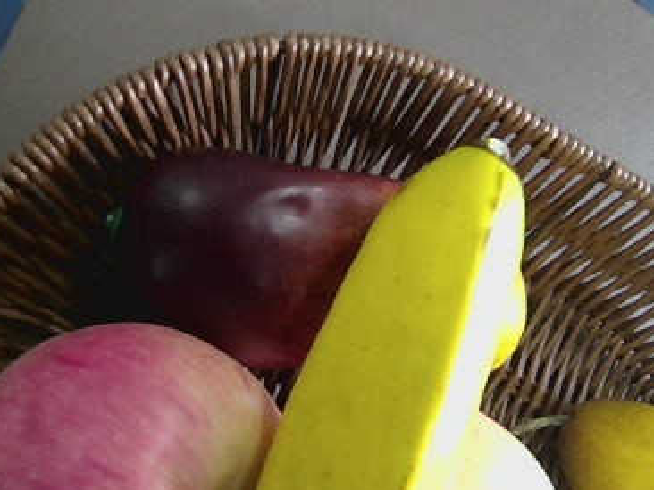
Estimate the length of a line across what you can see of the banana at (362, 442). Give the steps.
Physical span: about 3.8 cm
Edge pixels: (284, 414), (452, 476)
Span in the image = sqrt((452 - 284)^2 + (476 - 414)^2) = 179 px
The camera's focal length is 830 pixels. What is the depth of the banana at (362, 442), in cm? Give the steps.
Depth = focal length * physical span / span in the image = 830 * 3.8 / 179 = 17.6 cm
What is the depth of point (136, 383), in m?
0.178
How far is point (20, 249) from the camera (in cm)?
22.1
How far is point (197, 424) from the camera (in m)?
0.179
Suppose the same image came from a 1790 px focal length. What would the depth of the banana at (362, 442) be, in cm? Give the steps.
Depth = focal length * physical span / span in the image = 1790 * 3.8 / 179 = 38.0 cm
